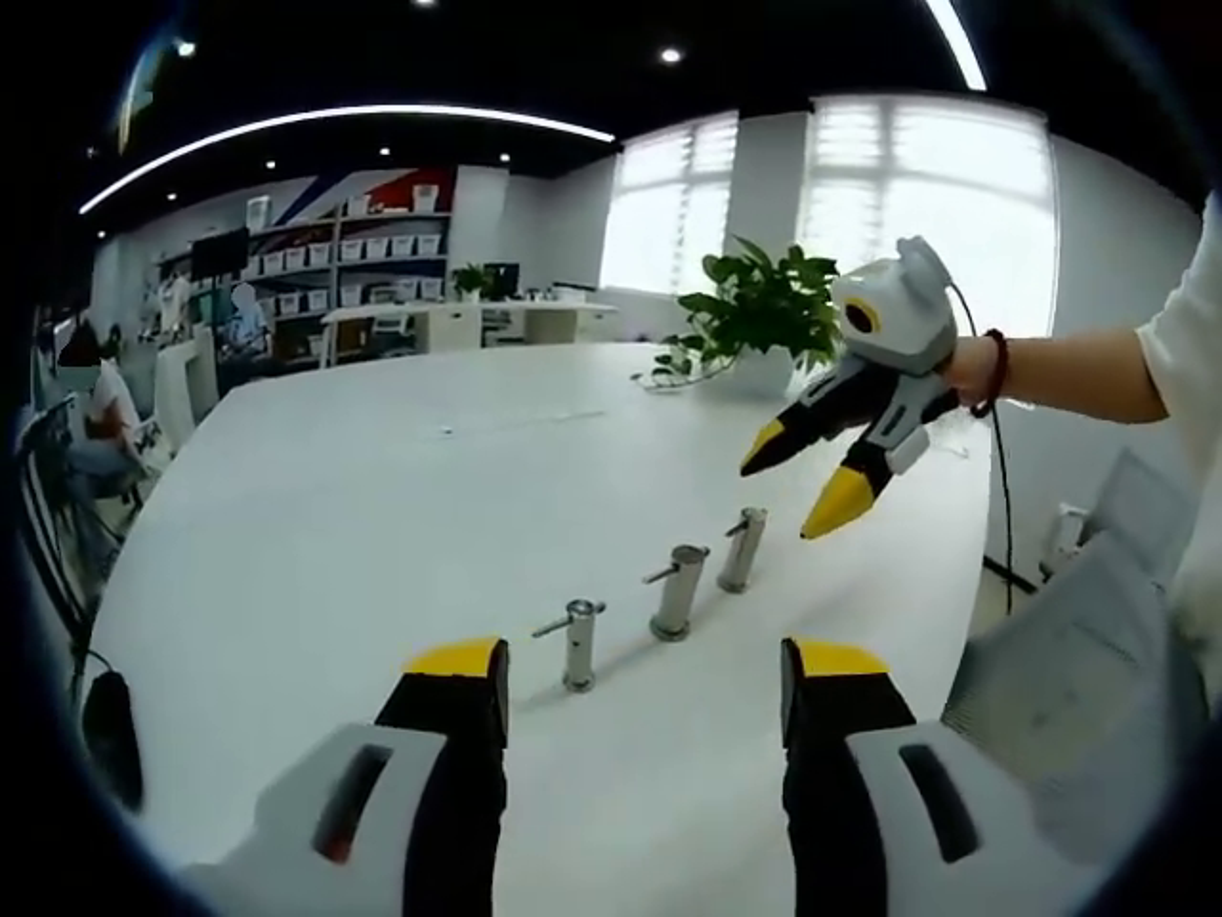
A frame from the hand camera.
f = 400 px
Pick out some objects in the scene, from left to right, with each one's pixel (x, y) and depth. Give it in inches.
white storage bin: [375, 249], 139.1 in
white storage bin: [401, 245], 147.4 in
white storage bin: [430, 289], 166.1 in
white desk: [442, 325], 100.2 in
green potted plant: [470, 279], 114.3 in
white window blind: [671, 193], 122.9 in
silver metal cylinder: [671, 621], 9.4 in
silver metal cylinder: [747, 533], 10.8 in
green potted plant: [762, 318], 30.5 in

